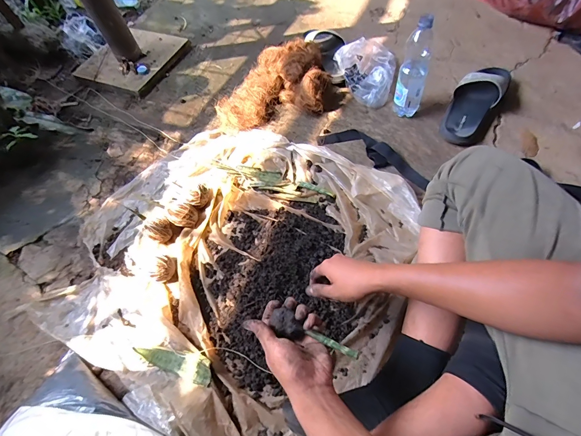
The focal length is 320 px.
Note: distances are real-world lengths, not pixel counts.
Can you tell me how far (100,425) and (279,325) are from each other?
1.209 ft

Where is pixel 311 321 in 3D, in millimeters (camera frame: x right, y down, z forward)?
(29, 142, 435)

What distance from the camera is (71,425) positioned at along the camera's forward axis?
0.531m

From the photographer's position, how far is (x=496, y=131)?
81.4 centimetres

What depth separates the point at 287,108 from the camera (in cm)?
93.7

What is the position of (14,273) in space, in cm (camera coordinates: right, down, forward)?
(-66.4, 13.4, 76.5)

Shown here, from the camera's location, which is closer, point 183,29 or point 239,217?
point 239,217

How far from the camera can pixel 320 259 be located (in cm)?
67.8

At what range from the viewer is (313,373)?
1.292 ft

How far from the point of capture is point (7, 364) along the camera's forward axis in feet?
2.164

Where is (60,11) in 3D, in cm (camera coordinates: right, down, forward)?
(-100.5, -90.3, 139.2)

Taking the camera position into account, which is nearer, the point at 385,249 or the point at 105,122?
the point at 385,249

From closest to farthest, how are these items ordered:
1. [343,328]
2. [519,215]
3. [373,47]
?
[519,215], [343,328], [373,47]

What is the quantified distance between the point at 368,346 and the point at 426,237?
0.752 ft

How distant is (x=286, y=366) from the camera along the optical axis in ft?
1.281

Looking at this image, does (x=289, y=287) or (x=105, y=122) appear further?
(x=105, y=122)

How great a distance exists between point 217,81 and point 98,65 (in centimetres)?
46.5

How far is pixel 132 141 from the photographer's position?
95.9 cm

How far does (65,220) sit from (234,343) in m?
0.578

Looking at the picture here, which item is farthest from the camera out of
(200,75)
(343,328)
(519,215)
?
(200,75)

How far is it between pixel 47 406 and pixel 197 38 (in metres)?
1.206

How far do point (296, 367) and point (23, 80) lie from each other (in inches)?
57.91

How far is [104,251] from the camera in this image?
0.774m
